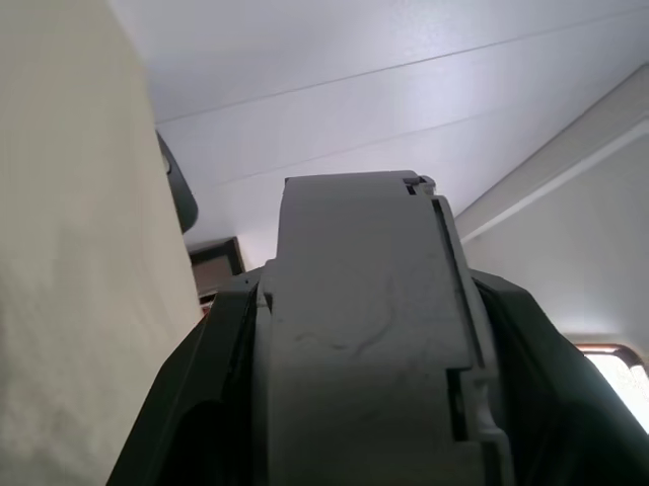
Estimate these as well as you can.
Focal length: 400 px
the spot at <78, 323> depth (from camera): 10.4 in
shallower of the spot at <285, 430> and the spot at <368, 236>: The spot at <285, 430>
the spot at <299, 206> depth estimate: 3.5 in
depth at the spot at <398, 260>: 3.0 in
